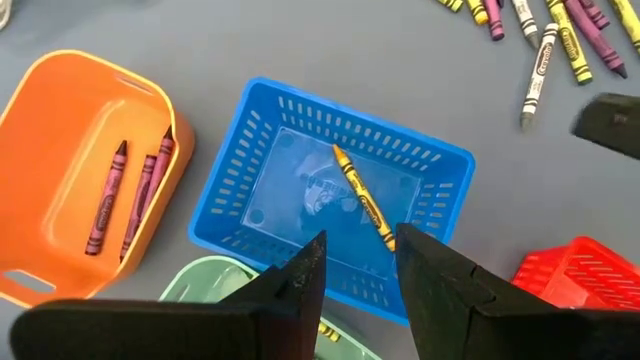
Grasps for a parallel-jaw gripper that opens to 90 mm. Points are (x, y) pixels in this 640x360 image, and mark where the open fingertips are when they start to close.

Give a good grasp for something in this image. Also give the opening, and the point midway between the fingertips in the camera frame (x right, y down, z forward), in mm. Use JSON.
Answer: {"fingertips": [[330, 153], [347, 97]], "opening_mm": 43, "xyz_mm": [12, -42, 232]}

